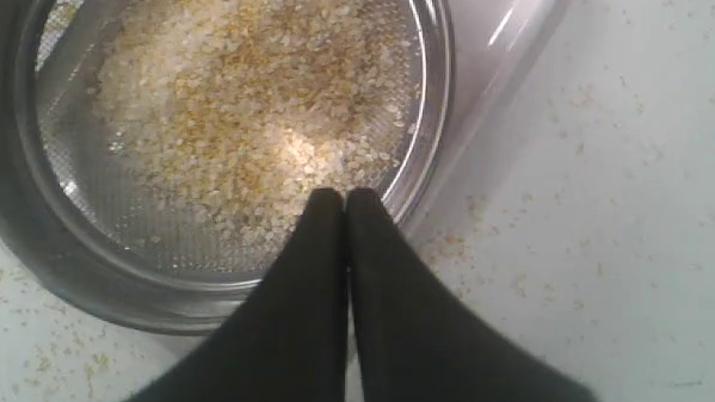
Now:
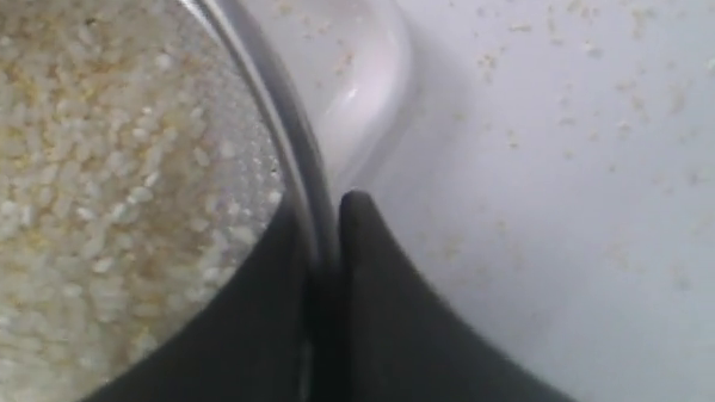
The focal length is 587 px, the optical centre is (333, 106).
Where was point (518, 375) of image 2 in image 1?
on the gripper
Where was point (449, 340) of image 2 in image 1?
on the gripper
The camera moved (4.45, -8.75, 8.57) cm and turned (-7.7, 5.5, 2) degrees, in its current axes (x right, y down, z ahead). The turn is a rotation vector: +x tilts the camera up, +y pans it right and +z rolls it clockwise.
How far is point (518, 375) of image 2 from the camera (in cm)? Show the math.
In image 1: it moves with the camera, so can't triangulate
Estimated depth ≈ 6.7 cm
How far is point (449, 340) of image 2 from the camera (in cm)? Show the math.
In image 1: it moves with the camera, so can't triangulate
Estimated depth ≈ 7.5 cm
